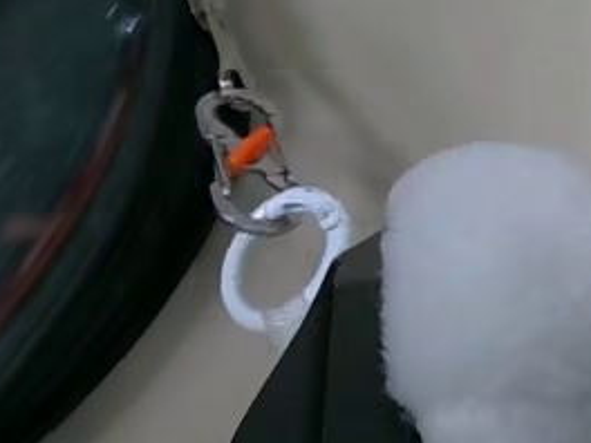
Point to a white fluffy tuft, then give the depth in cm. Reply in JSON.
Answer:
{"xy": [513, 376], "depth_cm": 6.2}

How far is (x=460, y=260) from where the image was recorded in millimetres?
68

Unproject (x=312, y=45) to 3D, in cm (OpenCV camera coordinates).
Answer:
(0.4, -3.6, 18.1)

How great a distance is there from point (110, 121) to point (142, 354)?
0.043 m

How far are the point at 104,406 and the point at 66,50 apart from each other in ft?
0.220

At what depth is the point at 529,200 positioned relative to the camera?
2.75 inches

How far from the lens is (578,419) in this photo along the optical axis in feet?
0.201

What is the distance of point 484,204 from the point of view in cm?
7.0

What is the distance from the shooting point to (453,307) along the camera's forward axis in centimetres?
6.6

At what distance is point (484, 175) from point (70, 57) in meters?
0.118

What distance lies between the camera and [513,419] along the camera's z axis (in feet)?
0.201

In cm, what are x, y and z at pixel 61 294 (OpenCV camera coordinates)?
(-3.9, 1.2, 15.5)

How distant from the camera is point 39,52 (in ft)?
0.570

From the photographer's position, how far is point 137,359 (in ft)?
0.539
